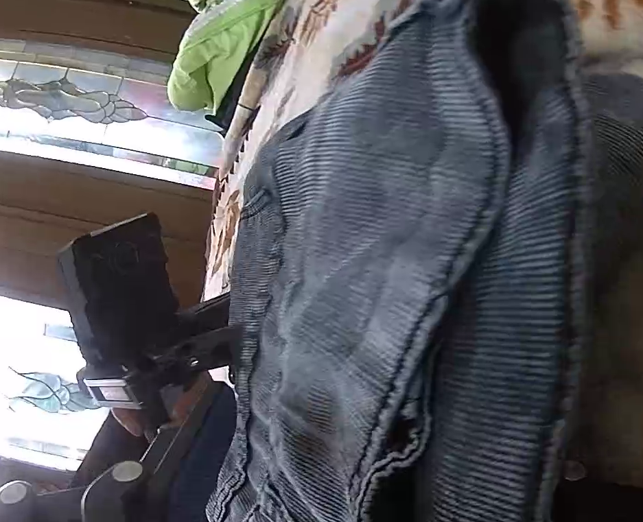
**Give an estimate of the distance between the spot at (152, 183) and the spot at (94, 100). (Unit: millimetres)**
332 mm

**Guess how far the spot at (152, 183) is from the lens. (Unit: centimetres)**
112.6 cm

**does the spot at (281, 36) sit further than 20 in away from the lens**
yes

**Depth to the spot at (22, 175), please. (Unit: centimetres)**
97.7 cm

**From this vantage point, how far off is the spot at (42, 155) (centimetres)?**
101.1 cm

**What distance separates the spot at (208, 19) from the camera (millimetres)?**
616 mm

